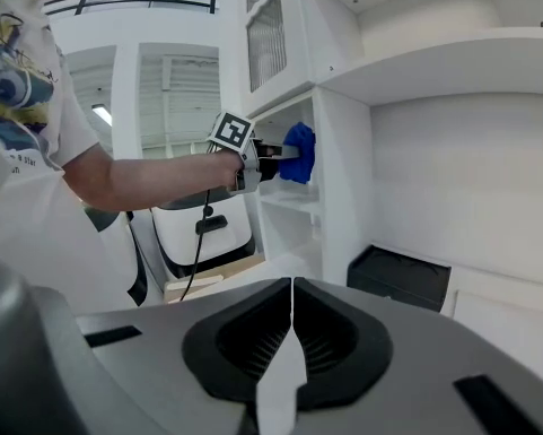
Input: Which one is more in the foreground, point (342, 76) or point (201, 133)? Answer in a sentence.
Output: Comparing how far point (342, 76) and point (201, 133) are from the camera, the nearer is point (342, 76).
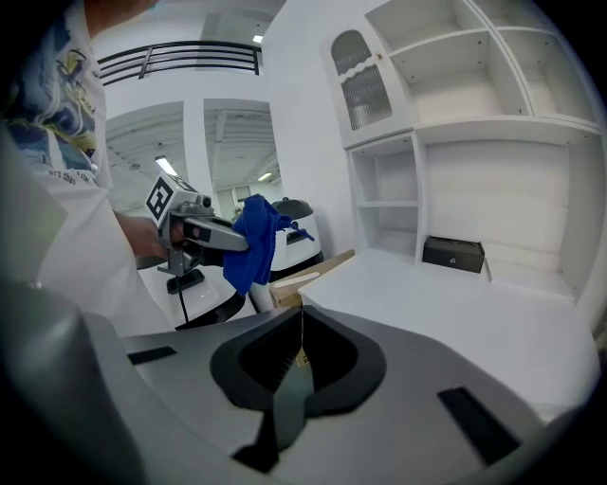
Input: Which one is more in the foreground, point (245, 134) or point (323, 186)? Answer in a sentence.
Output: Comparing how far point (245, 134) and point (323, 186) are from the camera, the nearer is point (323, 186).
